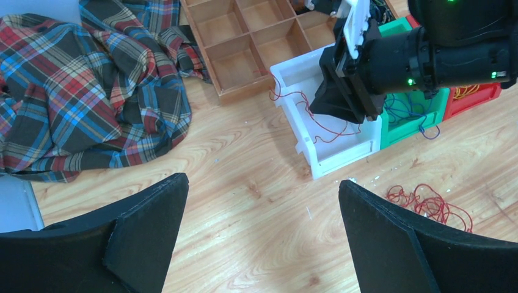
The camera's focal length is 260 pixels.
Tell me whether the jaws would still fall short of the plaid cloth at pixel x=96, y=108 once pushed 300 mm along their axis.
no

sideways move needed to align with the plaid cloth at pixel x=96, y=108? Answer in mm.
256 mm left

